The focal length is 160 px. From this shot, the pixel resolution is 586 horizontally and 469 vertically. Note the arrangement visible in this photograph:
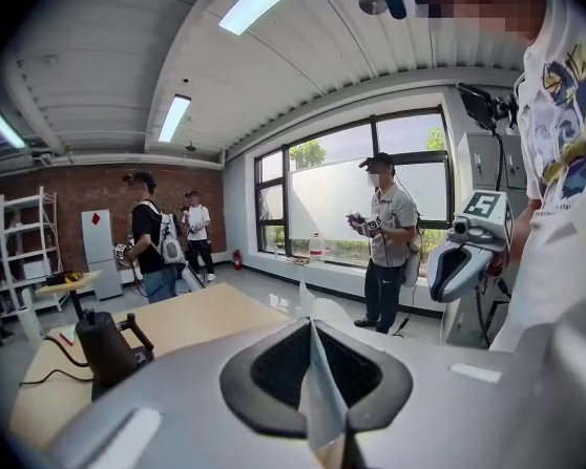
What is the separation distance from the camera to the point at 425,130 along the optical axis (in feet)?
4.718

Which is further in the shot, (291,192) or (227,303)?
(291,192)

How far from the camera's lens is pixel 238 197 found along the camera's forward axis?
3.615 metres

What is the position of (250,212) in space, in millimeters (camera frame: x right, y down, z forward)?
(-965, -502, 3562)

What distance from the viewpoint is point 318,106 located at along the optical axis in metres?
1.926

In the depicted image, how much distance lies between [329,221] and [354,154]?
110.8 cm

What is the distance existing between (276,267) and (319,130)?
8.326 ft

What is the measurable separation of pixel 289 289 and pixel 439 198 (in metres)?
2.533

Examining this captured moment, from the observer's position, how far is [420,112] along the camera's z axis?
1418 mm

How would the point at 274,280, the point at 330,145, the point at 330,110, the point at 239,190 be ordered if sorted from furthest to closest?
the point at 239,190
the point at 274,280
the point at 330,145
the point at 330,110

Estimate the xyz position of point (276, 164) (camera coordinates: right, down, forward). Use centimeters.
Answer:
(-35.3, -146.3, 317.9)

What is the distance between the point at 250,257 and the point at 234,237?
76.8cm

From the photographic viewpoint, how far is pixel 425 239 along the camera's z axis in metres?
1.575

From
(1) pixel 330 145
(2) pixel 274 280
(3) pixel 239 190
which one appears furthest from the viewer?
(3) pixel 239 190

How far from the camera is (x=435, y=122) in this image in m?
1.331

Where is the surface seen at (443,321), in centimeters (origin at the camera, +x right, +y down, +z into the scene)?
(157.4, 91.3, 109.8)

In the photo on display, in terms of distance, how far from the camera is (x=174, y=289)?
3.570ft

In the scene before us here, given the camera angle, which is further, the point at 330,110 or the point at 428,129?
the point at 330,110

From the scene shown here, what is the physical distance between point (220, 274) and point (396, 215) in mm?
3535

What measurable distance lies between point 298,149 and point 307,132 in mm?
373

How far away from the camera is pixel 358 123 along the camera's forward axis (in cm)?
198.6

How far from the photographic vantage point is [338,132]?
7.342ft
